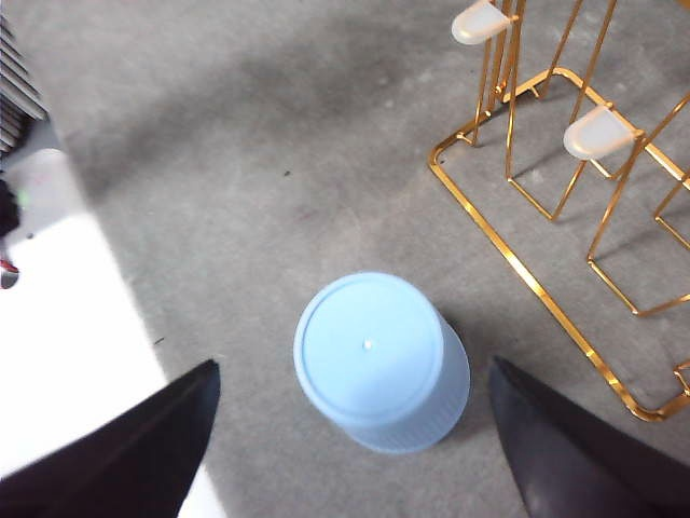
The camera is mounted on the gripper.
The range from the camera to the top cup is 179 millimeters.
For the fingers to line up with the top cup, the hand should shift 9 millimeters to the right.
